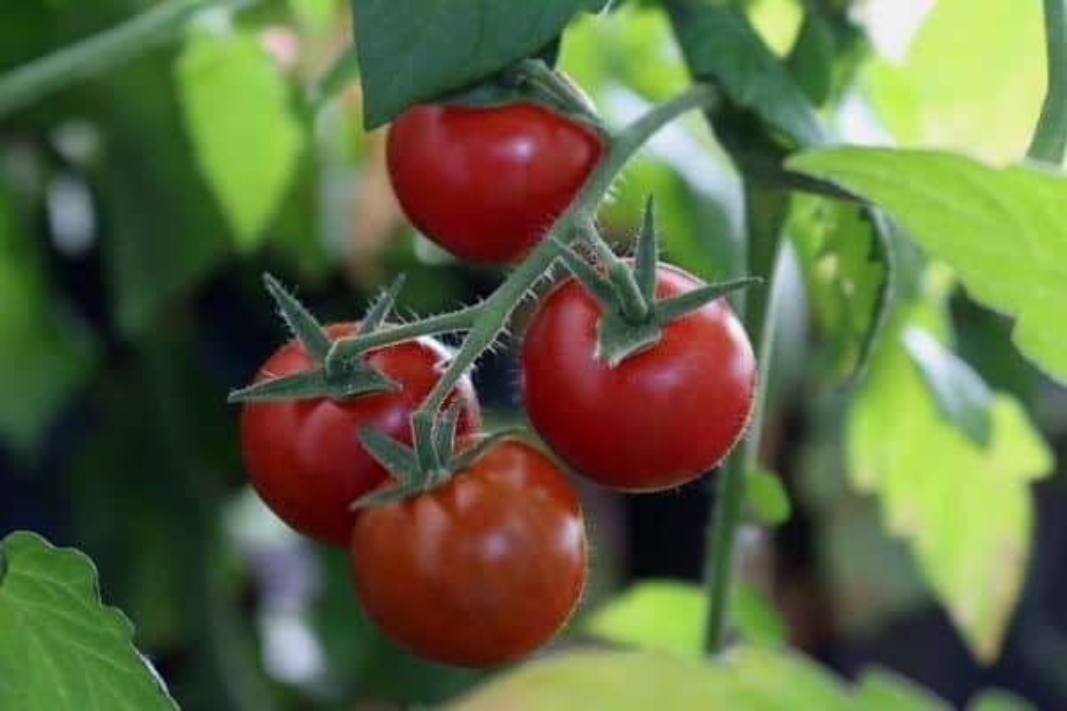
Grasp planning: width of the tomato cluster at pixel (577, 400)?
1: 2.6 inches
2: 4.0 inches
1
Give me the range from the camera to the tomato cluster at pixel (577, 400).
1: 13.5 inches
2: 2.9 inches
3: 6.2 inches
1
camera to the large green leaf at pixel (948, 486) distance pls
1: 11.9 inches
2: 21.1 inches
2
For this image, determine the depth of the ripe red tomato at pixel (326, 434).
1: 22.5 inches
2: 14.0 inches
2
